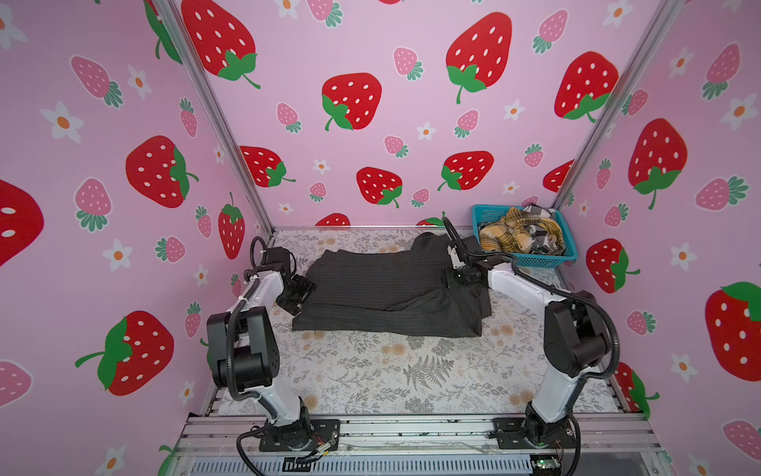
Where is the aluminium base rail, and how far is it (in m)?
(197, 439), 0.761 m
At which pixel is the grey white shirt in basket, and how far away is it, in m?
(542, 243), 1.005 m
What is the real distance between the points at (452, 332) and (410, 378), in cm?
18.4
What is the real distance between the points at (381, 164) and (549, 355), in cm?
79.7
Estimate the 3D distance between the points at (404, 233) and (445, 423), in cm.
70.9
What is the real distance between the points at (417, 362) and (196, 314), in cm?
64.9
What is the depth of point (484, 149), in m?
1.026
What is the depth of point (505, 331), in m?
0.944
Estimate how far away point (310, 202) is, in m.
1.167
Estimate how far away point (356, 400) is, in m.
0.811
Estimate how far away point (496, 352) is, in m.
0.897
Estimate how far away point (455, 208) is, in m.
1.191
